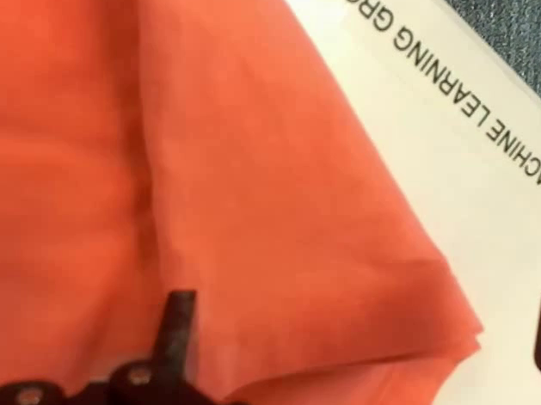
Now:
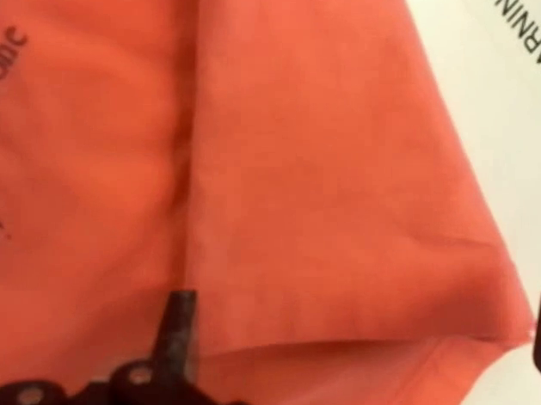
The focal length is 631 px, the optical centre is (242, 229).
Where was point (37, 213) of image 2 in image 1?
[8, 296]
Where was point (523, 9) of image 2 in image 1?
[434, 57]
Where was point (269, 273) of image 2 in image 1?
[227, 325]
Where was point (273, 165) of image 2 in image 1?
[218, 228]
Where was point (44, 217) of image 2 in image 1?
[15, 298]
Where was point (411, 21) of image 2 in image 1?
[329, 84]
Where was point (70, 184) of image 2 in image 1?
[35, 266]
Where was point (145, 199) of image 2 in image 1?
[106, 271]
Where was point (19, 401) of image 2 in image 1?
on the gripper
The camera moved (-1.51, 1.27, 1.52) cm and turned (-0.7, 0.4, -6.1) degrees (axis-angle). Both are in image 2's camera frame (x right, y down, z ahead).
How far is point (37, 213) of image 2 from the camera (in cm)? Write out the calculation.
Same point in image 1: (8, 296)
Lens distortion: small
Corrected for the turn = (8, 296) rotated by (0.7, -0.4, 6.1) degrees = (-2, 263)
Disparity in y = 263 − 213 = 50 px
Pixels from centre = 263 − 229 = 34 px
Depth = (focal length × move down − pixels from centre × move ahead) / disparity = (631 × 1.27 − 34 × 1.52) / 50 = (801.37 − 51.68) / 50 = 749.69 / 50 = 15.0 cm
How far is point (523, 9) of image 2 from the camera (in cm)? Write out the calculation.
Same point in image 1: (434, 57)
Lens distortion: small
Corrected for the turn = (434, 57) rotated by (0.7, -0.4, 6.1) degrees = (447, 70)
Disparity in x = 447 − 523 = -76 px
Pixels from centre = 447 − 242 = 205 px
Depth = (focal length × move right − pixels from centre × move ahead) / disparity = (631 × (-1.51) − 205 × 1.52) / (-76) = (-952.81 − 311.6) / (-76) = -1264.41 / (-76) = 16.6 cm
